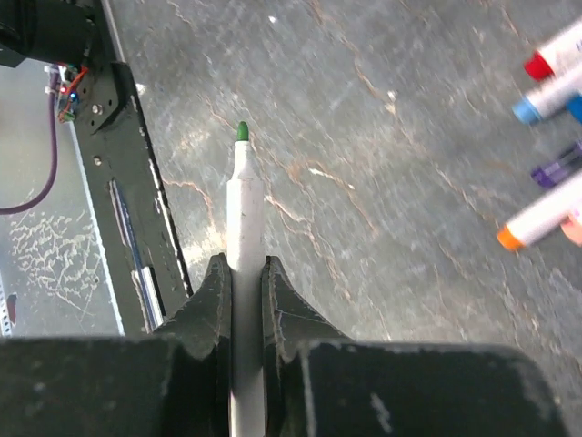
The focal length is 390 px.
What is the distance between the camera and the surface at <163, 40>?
Around 33.8 centimeters.

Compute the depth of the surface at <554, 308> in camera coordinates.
Around 18.7 centimeters.

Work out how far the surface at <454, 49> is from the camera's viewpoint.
Around 20.5 centimeters.

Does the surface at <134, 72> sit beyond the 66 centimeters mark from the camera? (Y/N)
N.

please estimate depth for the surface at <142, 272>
Around 37.2 centimeters.

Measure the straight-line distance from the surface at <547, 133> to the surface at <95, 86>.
Around 39.2 centimeters.

